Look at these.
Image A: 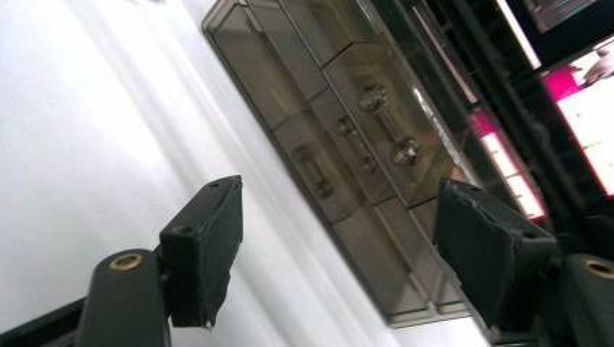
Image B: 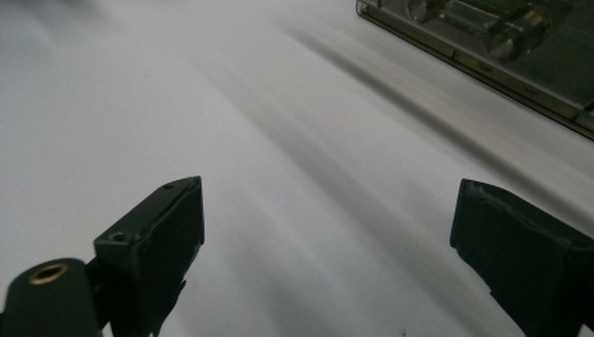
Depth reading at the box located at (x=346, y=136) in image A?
17.6 centimetres.
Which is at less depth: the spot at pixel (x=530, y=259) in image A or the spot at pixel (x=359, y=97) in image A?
The spot at pixel (x=530, y=259) in image A.
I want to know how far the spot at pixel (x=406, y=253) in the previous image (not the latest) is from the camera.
18.4 centimetres.
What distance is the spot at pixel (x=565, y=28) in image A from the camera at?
119.7 centimetres.
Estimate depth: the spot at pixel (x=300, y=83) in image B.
18.9 centimetres.
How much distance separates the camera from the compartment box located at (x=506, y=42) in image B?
7.2 centimetres.
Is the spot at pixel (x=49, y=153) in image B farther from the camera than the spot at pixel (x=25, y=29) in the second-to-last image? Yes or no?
Yes.
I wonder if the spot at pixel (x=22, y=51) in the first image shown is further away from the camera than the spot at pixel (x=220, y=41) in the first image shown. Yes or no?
No.
